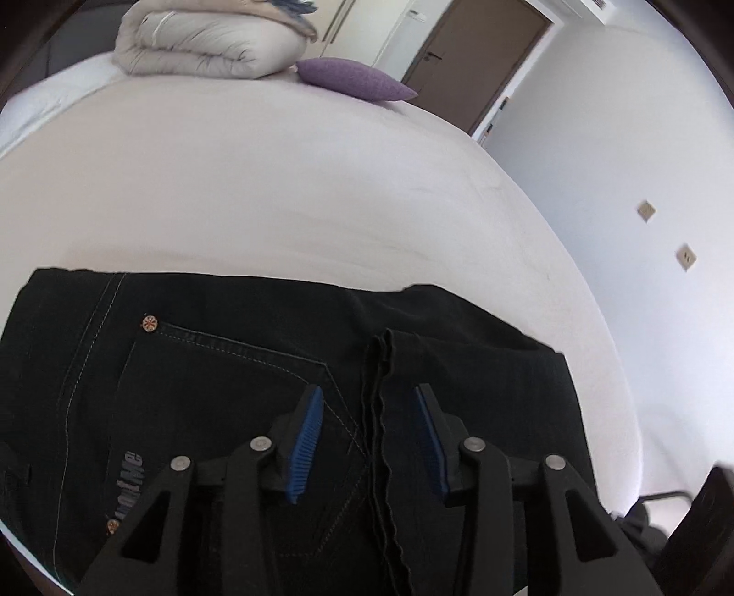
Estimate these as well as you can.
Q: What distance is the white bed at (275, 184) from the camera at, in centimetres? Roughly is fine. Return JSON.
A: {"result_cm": 28}
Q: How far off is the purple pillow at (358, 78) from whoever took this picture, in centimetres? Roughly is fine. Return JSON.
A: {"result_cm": 69}
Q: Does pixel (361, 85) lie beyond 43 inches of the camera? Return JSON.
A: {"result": false}
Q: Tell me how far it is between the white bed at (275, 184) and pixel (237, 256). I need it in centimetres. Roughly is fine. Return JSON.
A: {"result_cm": 13}
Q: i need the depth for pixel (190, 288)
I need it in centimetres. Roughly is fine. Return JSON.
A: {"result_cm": 15}
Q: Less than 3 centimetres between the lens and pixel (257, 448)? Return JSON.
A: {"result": false}
